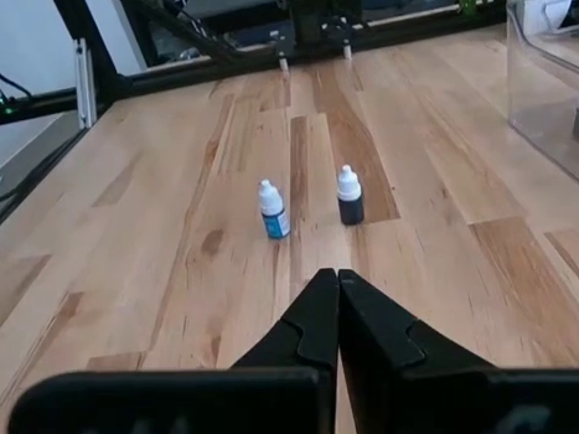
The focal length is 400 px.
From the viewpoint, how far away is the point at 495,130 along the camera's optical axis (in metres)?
0.389

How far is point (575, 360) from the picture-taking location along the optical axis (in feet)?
0.658

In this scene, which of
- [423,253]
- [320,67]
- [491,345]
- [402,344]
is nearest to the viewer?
[402,344]

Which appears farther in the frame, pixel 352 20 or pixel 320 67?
pixel 352 20

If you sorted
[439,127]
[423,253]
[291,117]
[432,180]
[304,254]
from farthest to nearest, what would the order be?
[291,117] > [439,127] > [432,180] > [304,254] > [423,253]

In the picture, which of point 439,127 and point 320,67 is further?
point 320,67

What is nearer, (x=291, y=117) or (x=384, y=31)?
(x=291, y=117)

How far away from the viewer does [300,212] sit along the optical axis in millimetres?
348

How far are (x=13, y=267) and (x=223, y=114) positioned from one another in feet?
1.044

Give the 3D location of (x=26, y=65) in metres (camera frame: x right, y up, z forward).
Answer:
(-1.626, 0.941, 2.508)

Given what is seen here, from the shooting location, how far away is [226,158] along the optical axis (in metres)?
0.460

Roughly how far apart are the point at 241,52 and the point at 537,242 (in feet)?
1.924

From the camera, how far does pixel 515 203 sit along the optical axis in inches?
11.85

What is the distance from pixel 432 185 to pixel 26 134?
3.214m

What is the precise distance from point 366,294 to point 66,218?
1.364ft

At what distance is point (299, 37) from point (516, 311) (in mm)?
567

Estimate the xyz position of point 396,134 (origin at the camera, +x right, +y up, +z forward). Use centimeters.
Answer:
(11.1, 8.6, 42.2)

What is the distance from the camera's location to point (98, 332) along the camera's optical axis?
0.924 ft

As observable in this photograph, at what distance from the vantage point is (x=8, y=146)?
2.708 m

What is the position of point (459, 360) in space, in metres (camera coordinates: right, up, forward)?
(0.025, -0.021, 0.060)

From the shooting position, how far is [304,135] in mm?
464

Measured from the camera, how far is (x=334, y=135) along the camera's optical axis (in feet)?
1.471

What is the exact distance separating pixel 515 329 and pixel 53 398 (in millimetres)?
239
